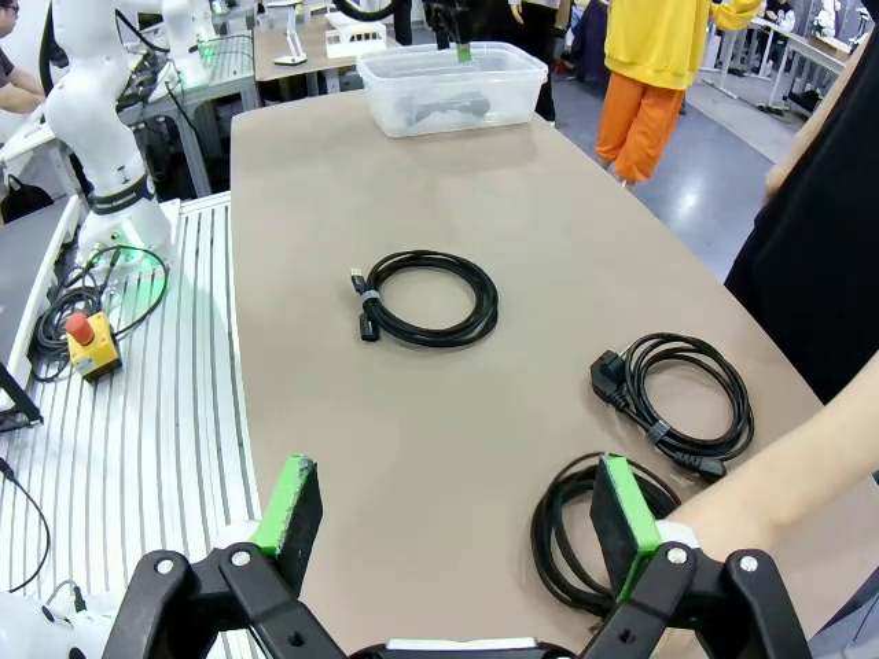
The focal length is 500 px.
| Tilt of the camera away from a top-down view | 43° |
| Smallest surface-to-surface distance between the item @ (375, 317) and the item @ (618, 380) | 4 in |
